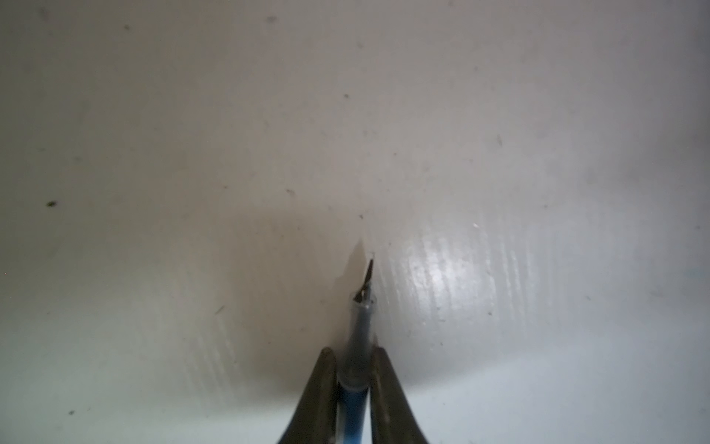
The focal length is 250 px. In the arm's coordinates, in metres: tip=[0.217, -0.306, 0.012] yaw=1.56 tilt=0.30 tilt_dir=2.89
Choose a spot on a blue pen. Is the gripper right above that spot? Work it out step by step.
Blue pen: pixel (359, 319)
Where the gripper would land: (352, 364)
Error right in the picture: about 0.003 m
Error up in the picture: about 0.016 m
Picture right, in the arm's axes = (cos(yaw), sin(yaw)) = (cos(1.56), sin(1.56)) = (0.011, 1.000)
Picture up, in the arm's axes = (-sin(yaw), cos(yaw)) = (-1.000, 0.011)
Move = error right * picture right + error up * picture up = 0.003 * (0.011, 1.000) + 0.016 * (-1.000, 0.011) = (-0.016, 0.003) m
New position = tip + move = (0.217, -0.306) + (-0.016, 0.003) = (0.201, -0.303) m
Distance to move = sqrt((-0.016)^2 + 0.003^2) = 0.016 m
Lined up (within 0.02 m)? 0.016 < 0.02, so yes
